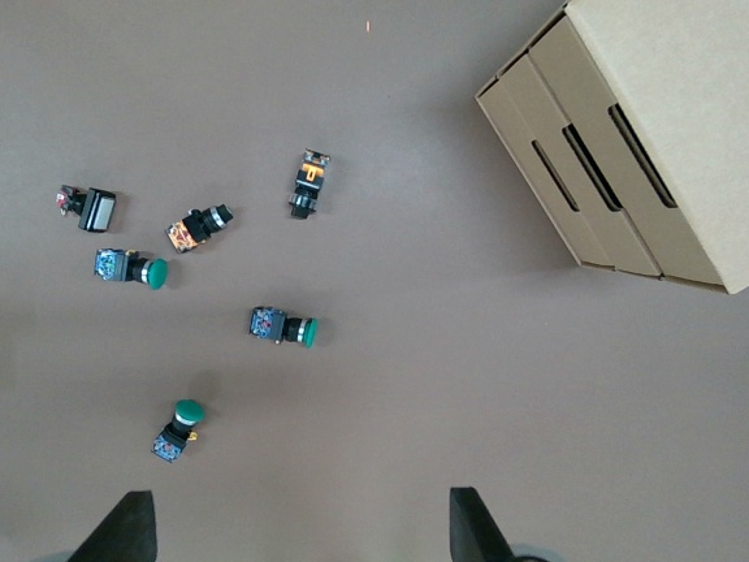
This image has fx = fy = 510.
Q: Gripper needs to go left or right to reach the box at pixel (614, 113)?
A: Right, judging by the image.
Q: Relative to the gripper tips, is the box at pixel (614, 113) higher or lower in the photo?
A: The box at pixel (614, 113) is higher in the photo.
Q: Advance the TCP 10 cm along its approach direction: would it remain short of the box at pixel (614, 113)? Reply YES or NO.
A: YES
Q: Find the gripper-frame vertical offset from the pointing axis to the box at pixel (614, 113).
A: Shift 18.1 cm up.
